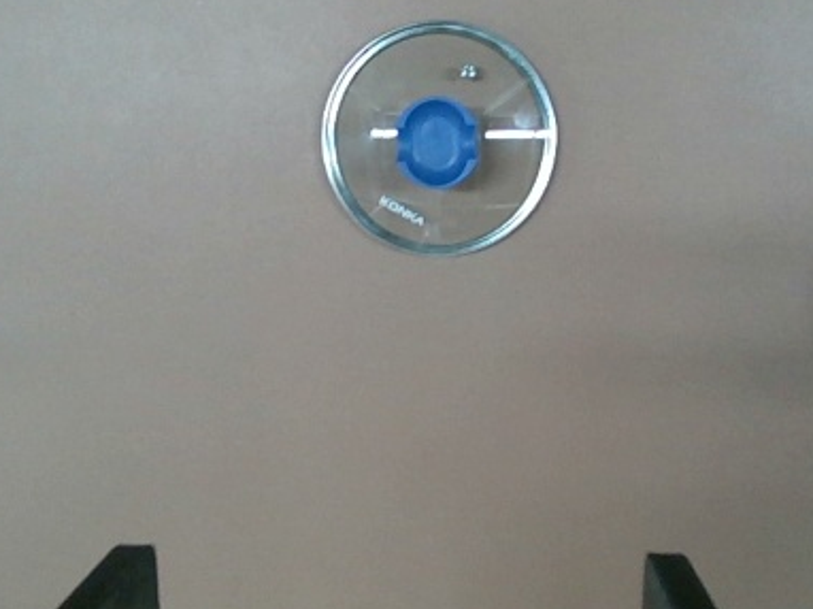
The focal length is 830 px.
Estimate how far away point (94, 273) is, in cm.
63.6
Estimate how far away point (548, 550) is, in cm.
67.4
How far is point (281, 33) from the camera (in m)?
0.603
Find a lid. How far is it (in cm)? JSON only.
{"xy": [439, 118], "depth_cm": 55.6}
